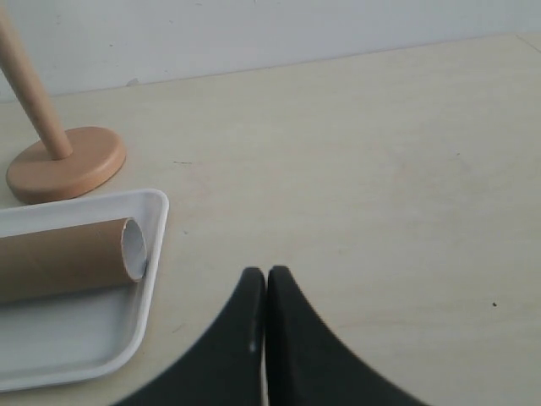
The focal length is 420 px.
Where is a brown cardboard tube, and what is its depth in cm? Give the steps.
Location: (78, 258)
Opposite edges: (65, 228), (75, 291)
Apparent size = √((75 - 65)² + (291 - 228)²) = 64 px
True size ≈ 4.8 cm
Depth = focal length × true size / apparent size = 420 × 4.8 / 64 = 31.5 cm
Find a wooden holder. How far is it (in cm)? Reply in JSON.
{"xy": [70, 162], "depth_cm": 46.8}
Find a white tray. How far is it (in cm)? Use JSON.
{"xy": [81, 336], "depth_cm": 31.1}
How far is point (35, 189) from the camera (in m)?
0.439
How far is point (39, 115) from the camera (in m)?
0.441
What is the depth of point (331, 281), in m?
0.321
